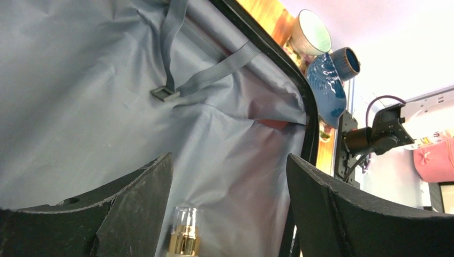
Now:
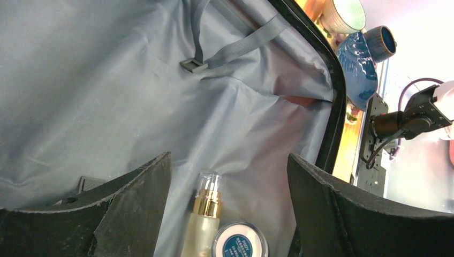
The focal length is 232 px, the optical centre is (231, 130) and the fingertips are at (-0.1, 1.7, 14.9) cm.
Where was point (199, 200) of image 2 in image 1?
[175, 238]
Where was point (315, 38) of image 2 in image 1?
[285, 64]
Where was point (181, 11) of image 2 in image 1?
[150, 39]
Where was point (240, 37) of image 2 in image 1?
[212, 63]
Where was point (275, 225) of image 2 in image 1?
[257, 256]
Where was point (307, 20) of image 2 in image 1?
[277, 47]
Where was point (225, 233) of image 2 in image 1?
out of view
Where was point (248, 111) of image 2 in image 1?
[223, 137]
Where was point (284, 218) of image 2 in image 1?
[265, 248]
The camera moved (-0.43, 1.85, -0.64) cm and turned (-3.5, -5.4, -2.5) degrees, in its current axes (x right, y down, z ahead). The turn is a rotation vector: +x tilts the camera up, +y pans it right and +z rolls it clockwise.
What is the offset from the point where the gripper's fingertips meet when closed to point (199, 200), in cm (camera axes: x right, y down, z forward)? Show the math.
Same point in image 1: (175, 238)
Lens distortion: small
Corrected for the turn = (175, 238) rotated by (3.5, 5.4, 2.5) degrees = (195, 217)
Parallax in y = 217 − 200 = 17 px
Pixels from centre = 217 − 130 = 87 px
Depth = (focal length × move down − pixels from centre × move ahead) / parallax = (232 × 1.85 − 87 × (-0.64)) / 17 = (429.2 − (-55.68)) / 17 = 484.88 / 17 = 28.5 cm
Right of the camera = (x − centre x) × depth / focal length = (199 − 231) × 28.5 / 232 = -3.9 cm
Down from the camera = (y − centre y) × depth / focal length = (200 − 130) × 28.5 / 232 = 8.6 cm
From the fingertips = (right, down, depth) − fingertips = (-3.9, 8.6, 28.5) − (-0.1, 1.7, 14.9) = (-3.8, 6.9, 13.6) cm
Between the fingers? no
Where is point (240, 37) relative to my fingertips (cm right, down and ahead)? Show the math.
Same point in image 1: (212, 63)
Lens distortion: small, but the point shifts too little to triangulate reliably
Depth by eye ≈ 34.6 cm
Right of the camera = (x − centre x) × depth / focal length = (240 − 231) × 34.6 / 232 = 1.3 cm
Down from the camera = (y − centre y) × depth / focal length = (37 − 130) × 34.6 / 232 = -13.9 cm
From the fingertips = (right, down, depth) − fingertips = (1.3, -13.9, 34.6) − (-0.1, 1.7, 14.9) = (1.4, -15.6, 19.7) cm
Between the fingers? no
